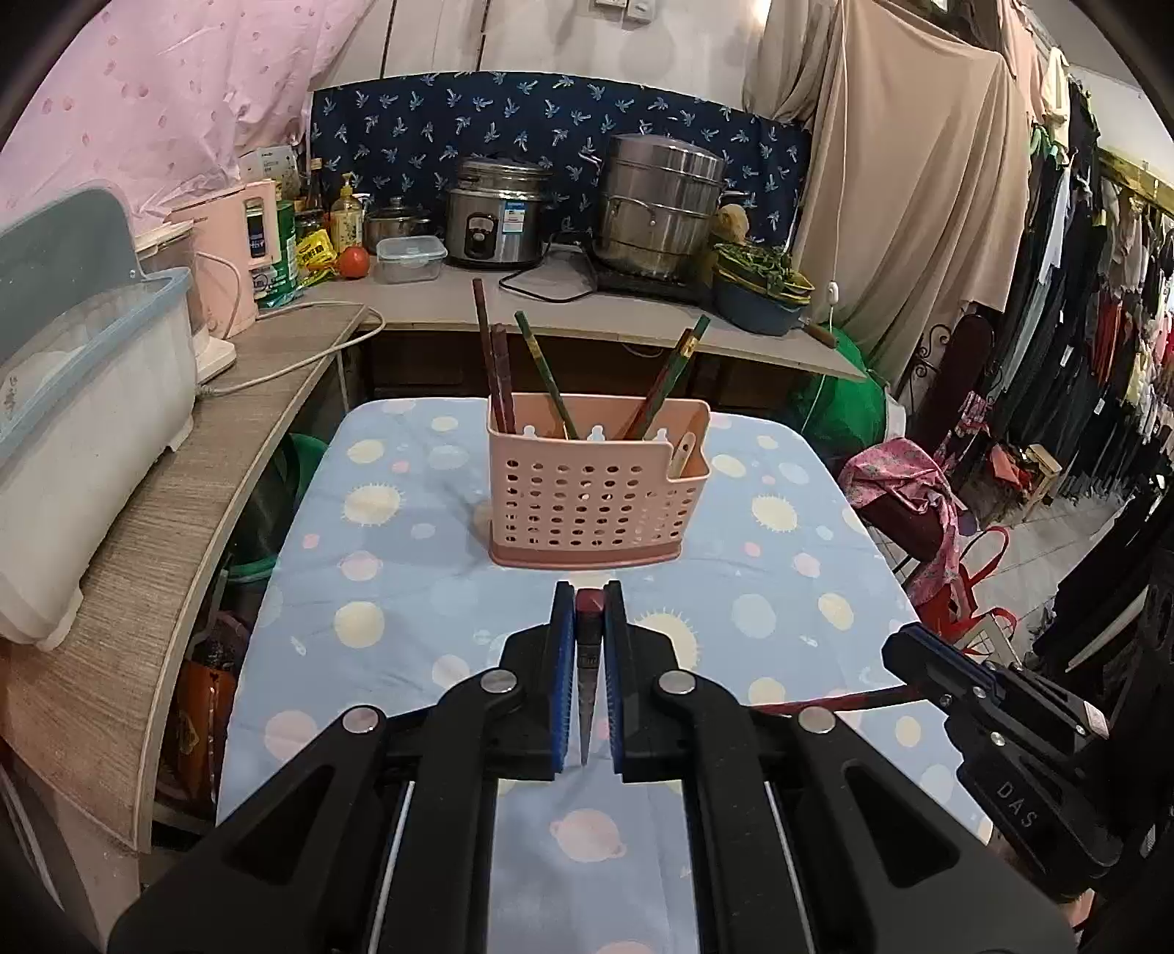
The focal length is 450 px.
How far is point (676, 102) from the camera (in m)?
0.905
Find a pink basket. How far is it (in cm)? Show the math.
Position in the image: (572, 505)
Edge pixels: (490, 480), (704, 483)
Size in the image = √((704 − 490)² + (483 − 480)²) = 214 px
True size ≈ 17.6 cm
Distance from the camera = focal length × true size ÷ size in the image = 450 × 17.6 ÷ 214 = 37.0 cm
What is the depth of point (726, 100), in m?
0.982
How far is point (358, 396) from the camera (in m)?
0.861
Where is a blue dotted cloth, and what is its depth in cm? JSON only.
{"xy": [389, 601], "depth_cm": 35.1}
